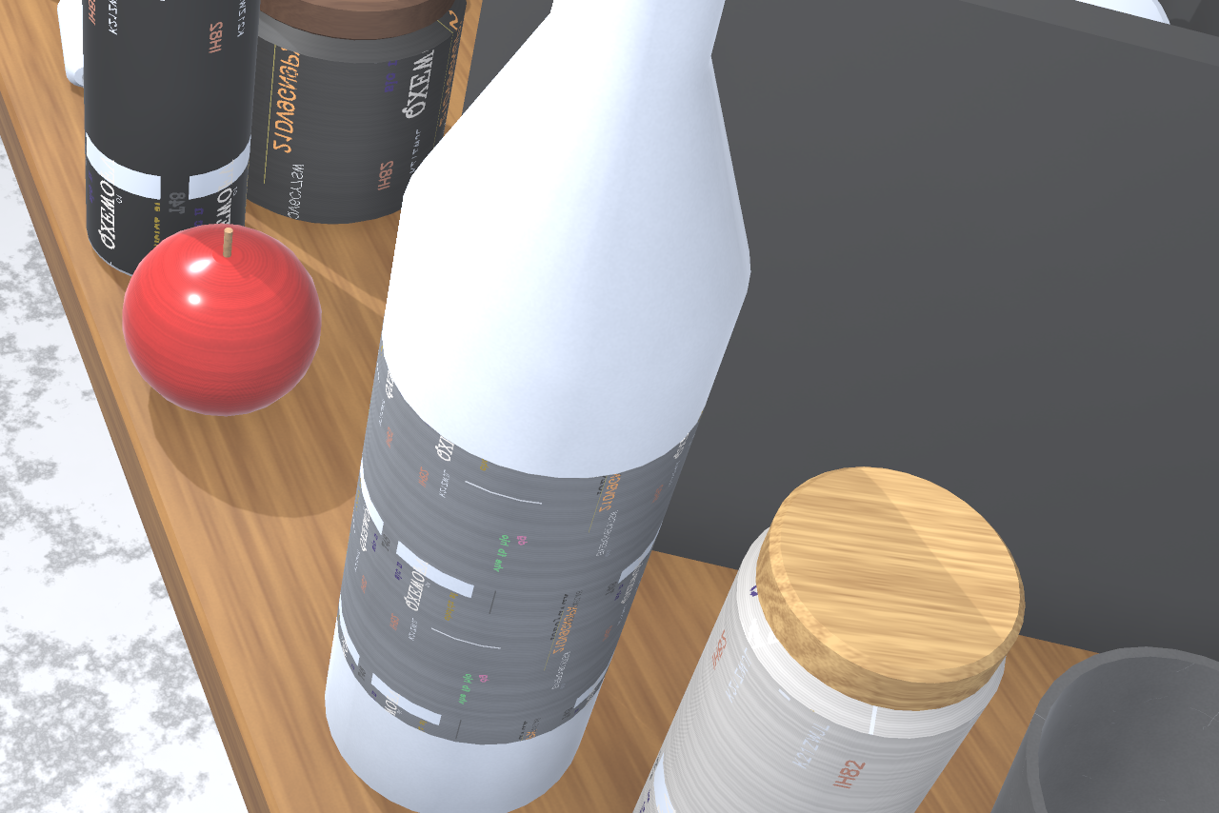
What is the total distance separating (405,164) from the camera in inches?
24.15

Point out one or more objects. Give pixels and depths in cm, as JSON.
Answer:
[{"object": "jar", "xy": [845, 654], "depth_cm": 36.3}]

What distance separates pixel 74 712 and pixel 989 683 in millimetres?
1238

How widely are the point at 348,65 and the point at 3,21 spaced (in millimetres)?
180

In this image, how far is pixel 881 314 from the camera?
47.1 centimetres

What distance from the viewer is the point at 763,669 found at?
380 mm

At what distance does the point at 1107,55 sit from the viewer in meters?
0.40

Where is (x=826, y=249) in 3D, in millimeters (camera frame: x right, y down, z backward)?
(57, -41, -457)

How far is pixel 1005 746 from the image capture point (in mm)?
533

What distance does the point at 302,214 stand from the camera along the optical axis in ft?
2.02

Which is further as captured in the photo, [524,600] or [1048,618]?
[1048,618]

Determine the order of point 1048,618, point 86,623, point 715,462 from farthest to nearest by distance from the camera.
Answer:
point 86,623, point 1048,618, point 715,462

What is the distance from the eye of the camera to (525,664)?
42.3 cm

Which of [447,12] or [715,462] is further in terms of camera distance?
[447,12]

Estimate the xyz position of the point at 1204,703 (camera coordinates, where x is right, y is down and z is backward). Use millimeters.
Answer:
(153, 76, -443)

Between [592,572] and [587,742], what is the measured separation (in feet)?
0.39

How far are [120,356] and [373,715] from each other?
0.18 metres

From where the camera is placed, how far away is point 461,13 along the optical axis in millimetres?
596
